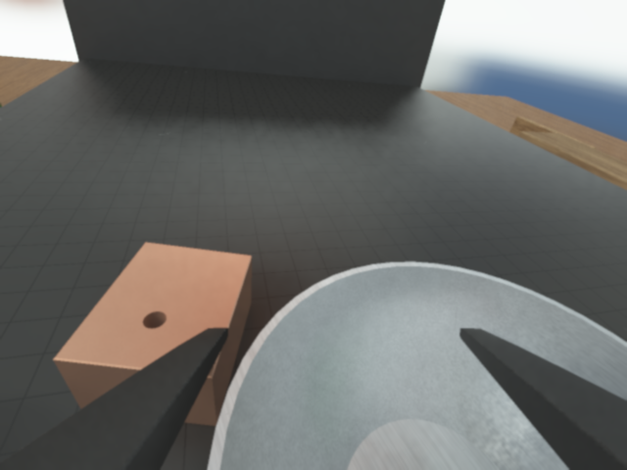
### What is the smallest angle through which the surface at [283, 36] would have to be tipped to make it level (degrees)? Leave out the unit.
90

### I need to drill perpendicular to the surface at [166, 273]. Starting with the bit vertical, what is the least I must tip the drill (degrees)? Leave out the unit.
0

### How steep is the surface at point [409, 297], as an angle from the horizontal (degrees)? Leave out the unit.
68

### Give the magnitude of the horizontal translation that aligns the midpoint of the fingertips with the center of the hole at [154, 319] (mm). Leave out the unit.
73

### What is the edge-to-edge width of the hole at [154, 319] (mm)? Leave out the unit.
9

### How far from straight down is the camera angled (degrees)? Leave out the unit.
55

